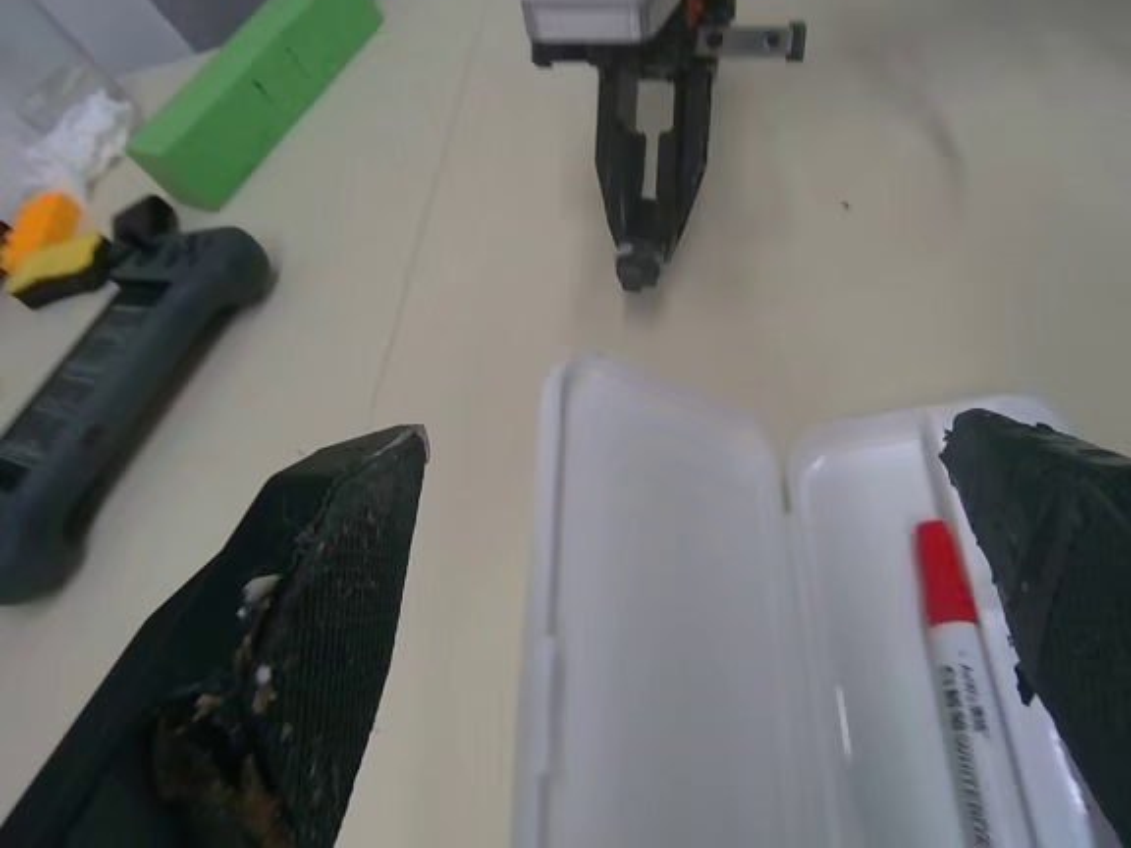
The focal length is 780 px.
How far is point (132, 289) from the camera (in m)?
0.434
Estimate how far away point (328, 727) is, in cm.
6.9
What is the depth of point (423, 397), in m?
0.350
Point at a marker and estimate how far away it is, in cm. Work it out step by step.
Location: (988, 797)
Edge pixels: (939, 693), (991, 680)
Size in pixels = sqrt((991 - 939)^2 + (693 - 680)^2) = 54 px
True size: about 1.4 cm
Depth = focal length * true size / size in pixels = 780 * 1.4 / 54 = 20.2 cm
